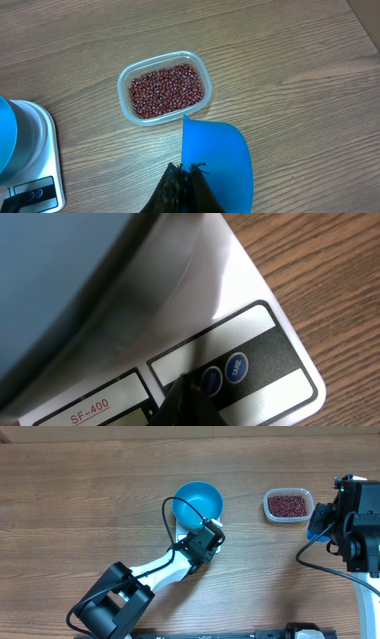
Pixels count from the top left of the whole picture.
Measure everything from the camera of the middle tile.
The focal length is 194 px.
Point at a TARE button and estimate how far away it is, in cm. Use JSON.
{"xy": [237, 367], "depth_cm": 9.6}
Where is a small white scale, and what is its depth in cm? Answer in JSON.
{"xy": [249, 283], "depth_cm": 9.9}
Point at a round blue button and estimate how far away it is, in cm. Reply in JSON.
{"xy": [211, 380], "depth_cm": 9.7}
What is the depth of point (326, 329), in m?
0.110
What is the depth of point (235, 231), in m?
0.126
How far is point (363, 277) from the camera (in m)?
0.111
